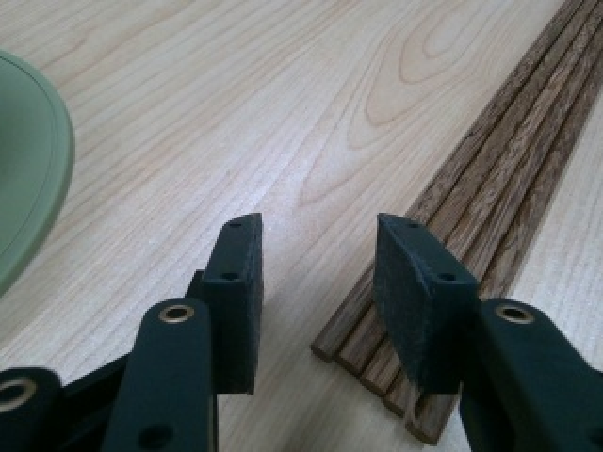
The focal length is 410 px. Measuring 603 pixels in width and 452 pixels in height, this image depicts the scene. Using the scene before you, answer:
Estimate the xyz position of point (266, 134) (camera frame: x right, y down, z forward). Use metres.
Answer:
(-0.013, -0.034, 0.151)

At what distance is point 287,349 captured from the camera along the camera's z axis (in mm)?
109

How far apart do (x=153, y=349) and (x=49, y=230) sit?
0.087 meters

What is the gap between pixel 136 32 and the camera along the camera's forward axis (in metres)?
0.180

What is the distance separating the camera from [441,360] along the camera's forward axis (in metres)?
0.073

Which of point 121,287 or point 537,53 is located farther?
point 537,53

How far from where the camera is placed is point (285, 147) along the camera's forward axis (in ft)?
0.485

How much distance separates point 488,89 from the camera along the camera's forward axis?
17.2cm

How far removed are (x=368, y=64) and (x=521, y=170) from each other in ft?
0.248

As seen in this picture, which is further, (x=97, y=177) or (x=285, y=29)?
(x=285, y=29)

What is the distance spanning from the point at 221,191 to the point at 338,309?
5.5 cm

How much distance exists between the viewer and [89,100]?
0.512 ft

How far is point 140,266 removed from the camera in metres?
0.120

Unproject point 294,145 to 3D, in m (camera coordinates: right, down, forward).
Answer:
(-0.003, -0.029, 0.149)

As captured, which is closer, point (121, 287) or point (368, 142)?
point (121, 287)

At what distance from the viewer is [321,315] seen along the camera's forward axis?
115mm

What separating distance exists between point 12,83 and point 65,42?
1.37 inches

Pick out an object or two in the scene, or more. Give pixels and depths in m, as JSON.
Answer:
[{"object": "chopsticks", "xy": [521, 142], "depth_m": 0.150}]
